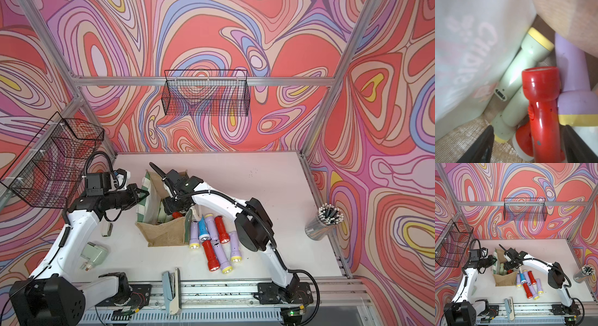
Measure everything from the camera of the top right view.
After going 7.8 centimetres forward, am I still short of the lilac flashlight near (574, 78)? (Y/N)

N

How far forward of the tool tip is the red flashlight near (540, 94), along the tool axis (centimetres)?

2.5 centimetres

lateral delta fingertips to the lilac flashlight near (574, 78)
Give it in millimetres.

53 millimetres to the right

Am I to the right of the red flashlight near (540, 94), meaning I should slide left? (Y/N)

N

